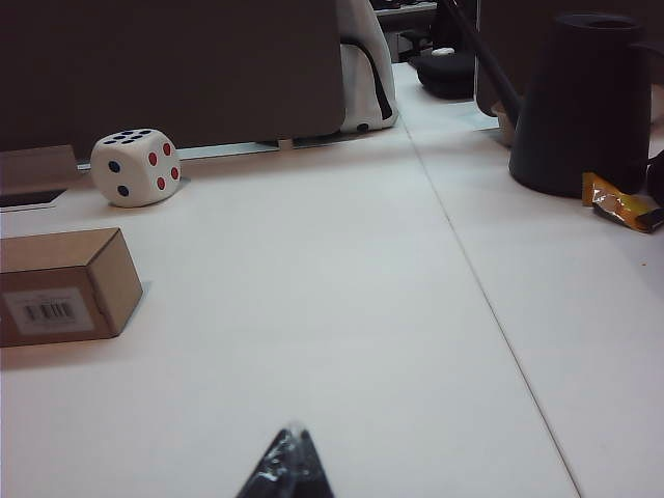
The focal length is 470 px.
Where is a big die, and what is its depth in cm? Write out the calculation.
Position in the image: (135, 163)
Edges: (128, 131), (142, 204)
Size in pixels = sqrt((142 - 128)**2 + (204 - 131)**2) = 74 px
Physical size ~ 9.8 cm
Distance from the camera = focal length * physical size / size in pixels = 470 * 9.8 / 74 = 62.2 cm
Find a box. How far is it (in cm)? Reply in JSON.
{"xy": [70, 285], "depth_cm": 35.7}
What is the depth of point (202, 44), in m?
0.669
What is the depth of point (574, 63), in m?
0.464
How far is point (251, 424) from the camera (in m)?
0.287
